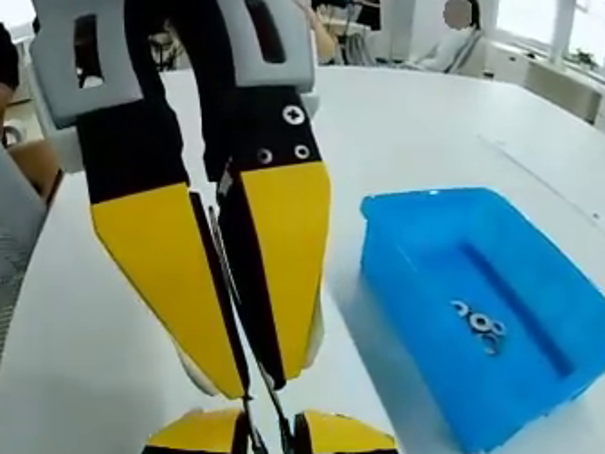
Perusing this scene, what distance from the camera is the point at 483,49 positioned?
319.3cm

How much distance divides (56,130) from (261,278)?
0.189ft

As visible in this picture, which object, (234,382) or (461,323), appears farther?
(461,323)

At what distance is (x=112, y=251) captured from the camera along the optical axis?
0.068 metres

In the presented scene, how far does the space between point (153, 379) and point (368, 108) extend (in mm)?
526

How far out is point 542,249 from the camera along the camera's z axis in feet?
0.748

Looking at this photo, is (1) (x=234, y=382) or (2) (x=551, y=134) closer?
(1) (x=234, y=382)

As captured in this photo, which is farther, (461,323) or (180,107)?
(180,107)

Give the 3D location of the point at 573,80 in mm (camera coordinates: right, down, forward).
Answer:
(2161, -1169, 2290)

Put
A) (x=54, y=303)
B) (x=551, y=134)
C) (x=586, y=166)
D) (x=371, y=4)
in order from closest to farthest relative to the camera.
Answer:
(x=54, y=303) → (x=586, y=166) → (x=551, y=134) → (x=371, y=4)

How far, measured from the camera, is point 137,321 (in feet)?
0.694

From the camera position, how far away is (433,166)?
42.8 centimetres

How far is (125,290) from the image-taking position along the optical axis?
23.1 cm

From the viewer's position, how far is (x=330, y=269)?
0.267 meters

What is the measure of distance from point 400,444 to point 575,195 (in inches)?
17.15

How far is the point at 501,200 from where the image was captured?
26.6 centimetres

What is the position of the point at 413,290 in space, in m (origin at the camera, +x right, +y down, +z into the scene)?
(0.061, 0.035, 0.202)

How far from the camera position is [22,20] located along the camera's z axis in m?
2.755

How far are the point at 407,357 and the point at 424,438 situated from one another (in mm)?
53

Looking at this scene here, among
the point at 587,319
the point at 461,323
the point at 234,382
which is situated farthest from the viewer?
the point at 587,319

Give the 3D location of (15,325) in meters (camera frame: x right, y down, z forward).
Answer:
(-0.186, 0.063, 0.191)

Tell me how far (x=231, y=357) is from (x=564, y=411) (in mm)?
219

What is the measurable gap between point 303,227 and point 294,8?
2.65 inches
